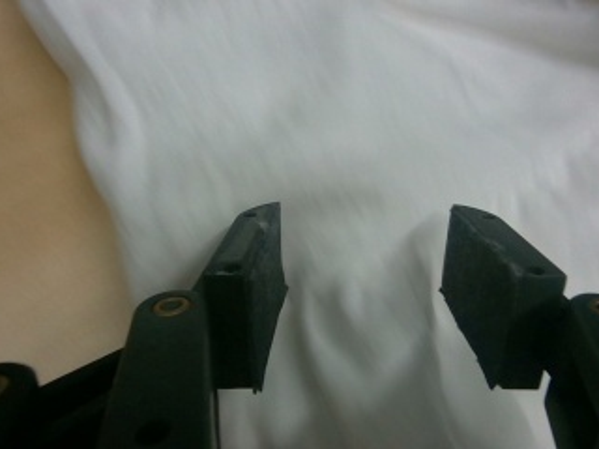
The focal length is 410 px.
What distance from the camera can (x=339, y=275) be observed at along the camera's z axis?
0.12 metres

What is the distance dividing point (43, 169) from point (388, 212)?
0.401 ft

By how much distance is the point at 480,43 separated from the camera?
199 millimetres

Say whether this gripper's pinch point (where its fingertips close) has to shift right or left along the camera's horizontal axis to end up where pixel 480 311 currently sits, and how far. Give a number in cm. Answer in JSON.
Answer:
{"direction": "right", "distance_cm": 2.1}

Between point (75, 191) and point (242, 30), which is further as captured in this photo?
point (242, 30)

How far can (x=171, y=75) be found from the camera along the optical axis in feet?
0.56

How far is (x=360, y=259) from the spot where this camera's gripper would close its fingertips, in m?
0.01

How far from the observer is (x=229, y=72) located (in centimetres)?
17.4

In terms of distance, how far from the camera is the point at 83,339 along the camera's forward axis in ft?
0.40

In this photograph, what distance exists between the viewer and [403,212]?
5.54 inches

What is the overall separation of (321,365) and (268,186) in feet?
0.21

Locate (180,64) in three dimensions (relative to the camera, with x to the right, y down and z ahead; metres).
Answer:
(-0.049, -0.067, 0.173)

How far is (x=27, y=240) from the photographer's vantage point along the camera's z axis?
135 millimetres

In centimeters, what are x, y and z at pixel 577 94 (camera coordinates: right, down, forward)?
(13.8, -6.5, 19.1)

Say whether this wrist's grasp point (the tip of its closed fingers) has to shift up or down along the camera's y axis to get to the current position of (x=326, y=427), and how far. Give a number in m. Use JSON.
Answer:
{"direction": "down", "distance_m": 0.040}

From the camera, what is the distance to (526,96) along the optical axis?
186 mm

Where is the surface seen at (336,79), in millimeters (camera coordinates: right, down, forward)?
(16, -64, 178)

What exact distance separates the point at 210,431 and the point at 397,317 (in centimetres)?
7.5

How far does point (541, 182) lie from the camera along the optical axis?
16.3 centimetres

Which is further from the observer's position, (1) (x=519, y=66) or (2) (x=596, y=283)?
(1) (x=519, y=66)

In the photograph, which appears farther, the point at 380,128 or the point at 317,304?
the point at 380,128

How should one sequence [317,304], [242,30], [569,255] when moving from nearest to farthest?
1. [317,304]
2. [569,255]
3. [242,30]

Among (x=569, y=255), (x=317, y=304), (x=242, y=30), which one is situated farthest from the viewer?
(x=242, y=30)

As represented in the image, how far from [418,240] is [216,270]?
3.10 inches

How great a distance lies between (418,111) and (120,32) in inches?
5.14

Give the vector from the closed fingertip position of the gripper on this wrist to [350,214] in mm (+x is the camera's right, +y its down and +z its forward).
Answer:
(0, -11, 24)
